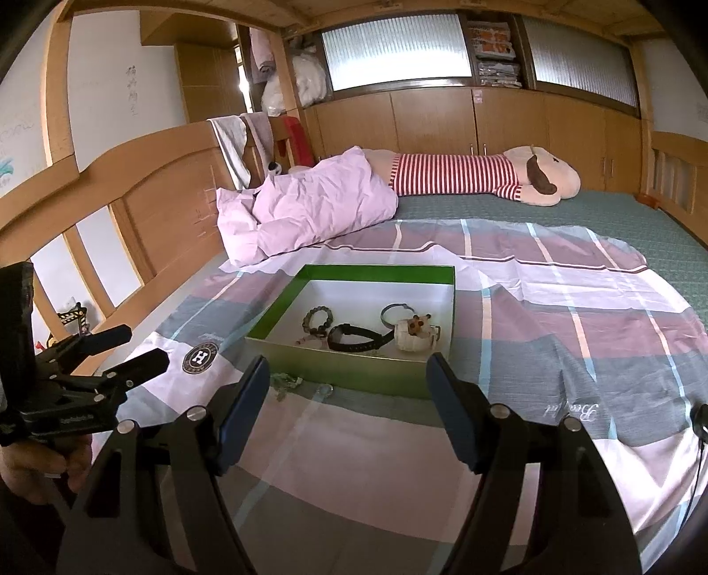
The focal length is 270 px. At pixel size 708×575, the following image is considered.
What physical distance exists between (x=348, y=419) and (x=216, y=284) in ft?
1.78

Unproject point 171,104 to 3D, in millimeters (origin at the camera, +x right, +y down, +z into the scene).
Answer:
(-1410, -1456, 1431)

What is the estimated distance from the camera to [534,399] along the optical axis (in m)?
0.26

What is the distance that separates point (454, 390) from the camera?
3.49 inches

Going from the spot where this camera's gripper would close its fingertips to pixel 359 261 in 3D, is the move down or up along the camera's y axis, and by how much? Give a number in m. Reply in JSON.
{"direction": "up", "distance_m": 0.100}

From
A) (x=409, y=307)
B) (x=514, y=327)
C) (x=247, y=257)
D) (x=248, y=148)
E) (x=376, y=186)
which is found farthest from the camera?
(x=248, y=148)

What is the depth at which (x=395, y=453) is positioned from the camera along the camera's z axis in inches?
10.03

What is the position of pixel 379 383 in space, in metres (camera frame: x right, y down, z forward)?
(0.036, 0.115, 0.315)

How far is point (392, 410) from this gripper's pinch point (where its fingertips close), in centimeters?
21.4

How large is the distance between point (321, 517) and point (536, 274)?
0.55 m

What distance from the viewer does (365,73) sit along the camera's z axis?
1042 mm

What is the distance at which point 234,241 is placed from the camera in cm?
70.1

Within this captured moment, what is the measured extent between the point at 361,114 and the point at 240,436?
1.36 m

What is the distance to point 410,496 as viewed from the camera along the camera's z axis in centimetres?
20.8

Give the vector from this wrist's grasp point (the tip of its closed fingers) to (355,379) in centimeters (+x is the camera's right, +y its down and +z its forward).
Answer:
(0.6, 7.7, 19.6)

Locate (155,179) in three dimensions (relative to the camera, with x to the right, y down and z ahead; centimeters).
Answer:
(-50.9, -28.3, 53.6)

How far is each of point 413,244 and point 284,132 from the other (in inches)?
33.61

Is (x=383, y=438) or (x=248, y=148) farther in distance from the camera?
(x=248, y=148)

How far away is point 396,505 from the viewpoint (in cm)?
20.3

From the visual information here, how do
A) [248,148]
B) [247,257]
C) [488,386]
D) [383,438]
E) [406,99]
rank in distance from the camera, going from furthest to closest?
[406,99], [248,148], [247,257], [488,386], [383,438]

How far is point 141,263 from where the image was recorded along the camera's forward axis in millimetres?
531

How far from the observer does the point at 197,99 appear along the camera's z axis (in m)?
1.64

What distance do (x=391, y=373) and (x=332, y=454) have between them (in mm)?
117

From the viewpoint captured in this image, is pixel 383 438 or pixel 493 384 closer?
pixel 383 438

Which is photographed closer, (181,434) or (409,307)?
(181,434)

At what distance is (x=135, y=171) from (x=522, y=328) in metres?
0.87

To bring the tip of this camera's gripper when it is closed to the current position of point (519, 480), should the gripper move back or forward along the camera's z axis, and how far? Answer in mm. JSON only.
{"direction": "back", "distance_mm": 82}
